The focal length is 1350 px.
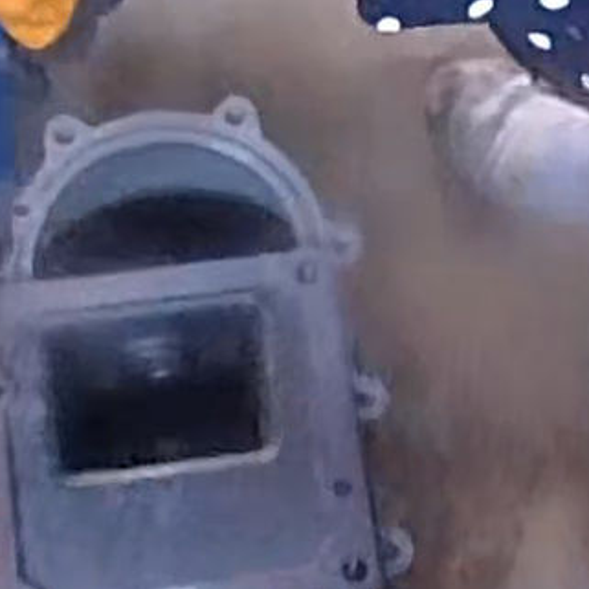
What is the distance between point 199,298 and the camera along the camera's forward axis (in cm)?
58.7

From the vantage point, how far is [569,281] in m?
0.692

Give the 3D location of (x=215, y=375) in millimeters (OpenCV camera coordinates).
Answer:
(-38, 39, 647)

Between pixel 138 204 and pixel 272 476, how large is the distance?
158 millimetres

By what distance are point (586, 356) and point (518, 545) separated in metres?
0.102

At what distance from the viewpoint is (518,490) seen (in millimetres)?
692

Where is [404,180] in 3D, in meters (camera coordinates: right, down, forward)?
(0.056, -0.058, 0.705)

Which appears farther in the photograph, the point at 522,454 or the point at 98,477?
the point at 522,454

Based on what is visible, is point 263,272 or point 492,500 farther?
point 492,500

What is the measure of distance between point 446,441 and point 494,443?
0.024 metres

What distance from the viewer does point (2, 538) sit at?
1.811 ft

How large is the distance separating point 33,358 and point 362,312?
0.624 feet

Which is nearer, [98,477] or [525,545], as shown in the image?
[98,477]

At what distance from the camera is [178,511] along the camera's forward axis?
0.558 meters

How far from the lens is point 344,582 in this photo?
21.84 inches

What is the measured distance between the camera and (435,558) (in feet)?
2.240

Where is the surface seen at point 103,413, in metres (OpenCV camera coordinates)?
(-0.090, 0.057, 0.633)

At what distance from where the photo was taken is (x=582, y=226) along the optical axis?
0.687 metres

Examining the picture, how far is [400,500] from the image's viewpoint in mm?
688

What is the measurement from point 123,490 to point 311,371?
0.094 m

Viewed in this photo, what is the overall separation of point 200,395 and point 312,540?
0.121m
